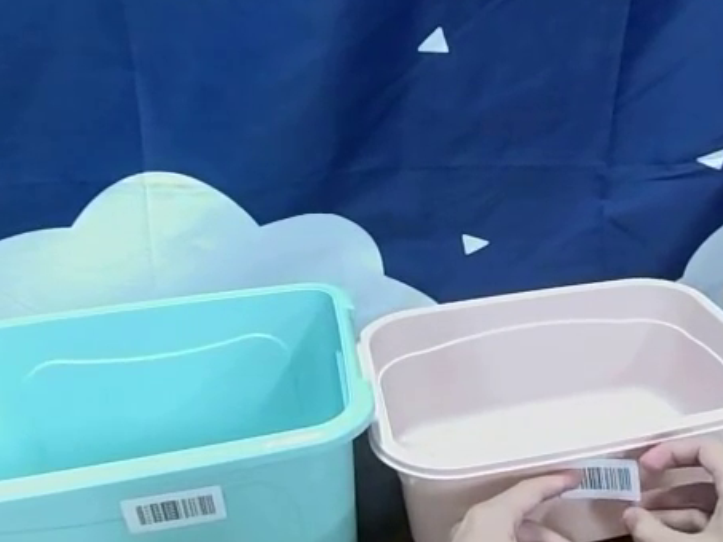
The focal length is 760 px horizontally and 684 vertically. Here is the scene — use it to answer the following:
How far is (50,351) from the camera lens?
0.631 meters

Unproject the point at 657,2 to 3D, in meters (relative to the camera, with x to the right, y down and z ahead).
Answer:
(0.236, -0.241, 0.573)

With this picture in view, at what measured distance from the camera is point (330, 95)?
0.609m

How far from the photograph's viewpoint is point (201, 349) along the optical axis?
62.9cm

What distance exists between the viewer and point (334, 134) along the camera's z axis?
628 mm

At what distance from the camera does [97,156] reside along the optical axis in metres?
0.628

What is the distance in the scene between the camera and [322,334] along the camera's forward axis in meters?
0.629

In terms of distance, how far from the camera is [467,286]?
72.4 cm

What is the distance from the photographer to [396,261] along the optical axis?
2.331 ft

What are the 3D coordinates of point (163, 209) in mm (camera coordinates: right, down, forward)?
(-148, -53, 631)

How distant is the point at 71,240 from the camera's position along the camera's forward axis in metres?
0.650

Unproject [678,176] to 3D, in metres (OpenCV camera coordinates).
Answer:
(0.279, -0.093, 0.634)
